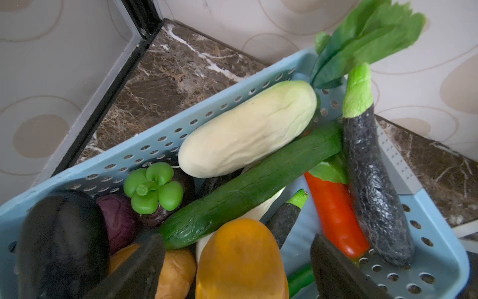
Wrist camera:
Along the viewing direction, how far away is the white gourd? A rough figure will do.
Close to 0.13 m.
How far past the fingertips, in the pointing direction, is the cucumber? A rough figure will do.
Around 0.05 m to go.
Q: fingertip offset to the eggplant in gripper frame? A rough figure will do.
Go 0.11 m to the right, 0.00 m up and 0.04 m forward.
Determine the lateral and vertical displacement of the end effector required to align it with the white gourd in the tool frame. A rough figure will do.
The move is 0.01 m to the right and 0.04 m up.
